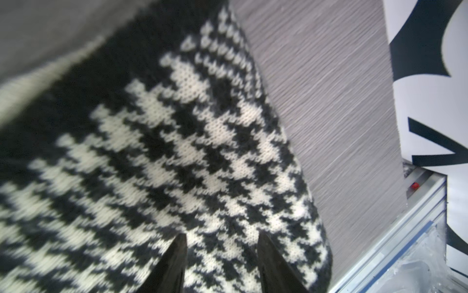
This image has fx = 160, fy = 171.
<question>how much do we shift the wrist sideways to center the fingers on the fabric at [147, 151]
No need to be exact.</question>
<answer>5 cm to the left or so.</answer>
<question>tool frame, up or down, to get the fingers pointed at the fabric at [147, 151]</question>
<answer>Shift up.</answer>
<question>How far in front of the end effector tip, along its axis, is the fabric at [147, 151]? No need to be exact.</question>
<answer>2 cm in the pointing direction.</answer>
